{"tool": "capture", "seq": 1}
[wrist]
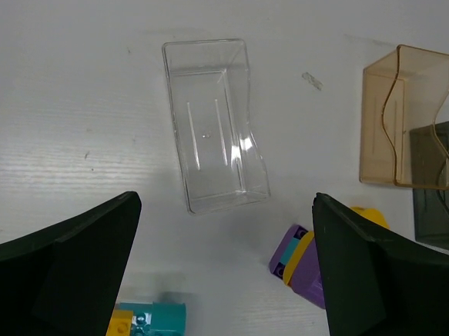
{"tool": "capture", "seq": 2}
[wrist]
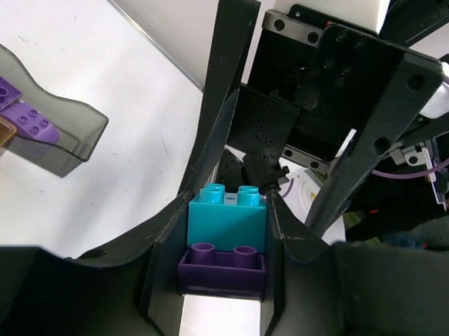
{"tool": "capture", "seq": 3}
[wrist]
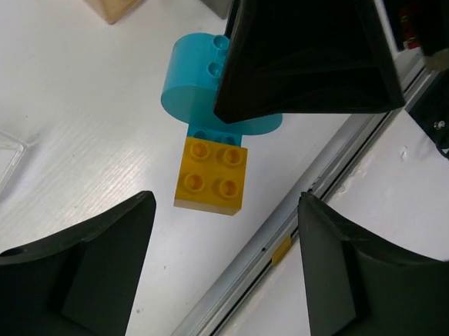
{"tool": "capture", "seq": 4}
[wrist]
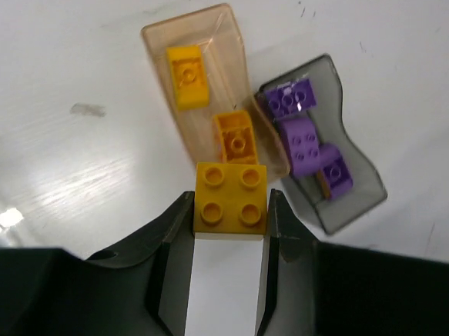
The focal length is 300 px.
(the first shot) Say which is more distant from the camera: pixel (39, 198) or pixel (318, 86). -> Pixel (318, 86).
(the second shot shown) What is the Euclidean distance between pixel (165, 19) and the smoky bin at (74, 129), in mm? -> 394 millimetres.
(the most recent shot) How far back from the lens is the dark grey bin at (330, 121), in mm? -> 322 millimetres.
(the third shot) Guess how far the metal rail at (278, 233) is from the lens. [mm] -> 348 millimetres.
